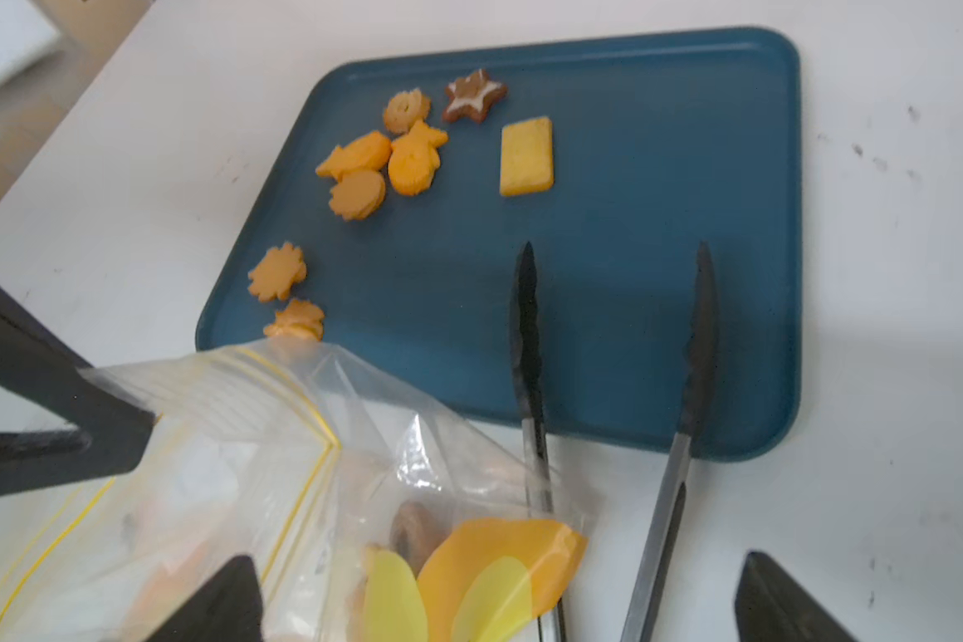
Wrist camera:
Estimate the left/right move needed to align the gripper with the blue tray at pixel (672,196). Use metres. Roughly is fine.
right 0.11m
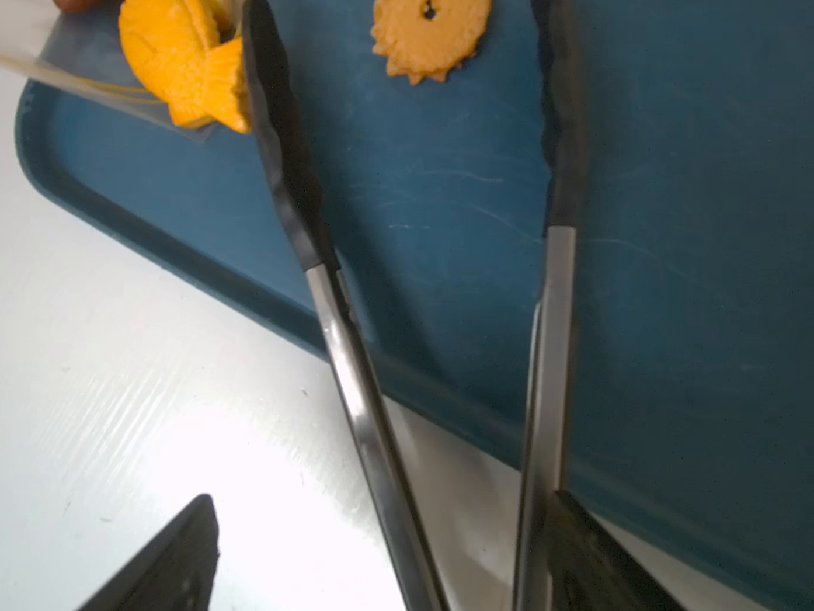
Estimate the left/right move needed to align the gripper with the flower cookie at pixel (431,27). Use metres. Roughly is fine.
right 0.02m
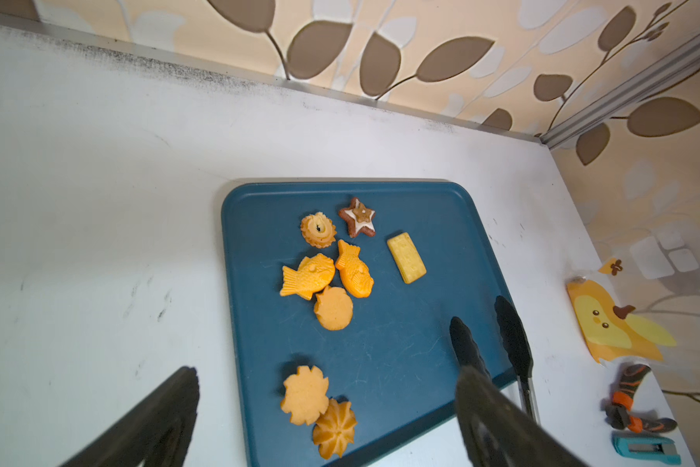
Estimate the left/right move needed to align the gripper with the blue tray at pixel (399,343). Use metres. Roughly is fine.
right 0.08m
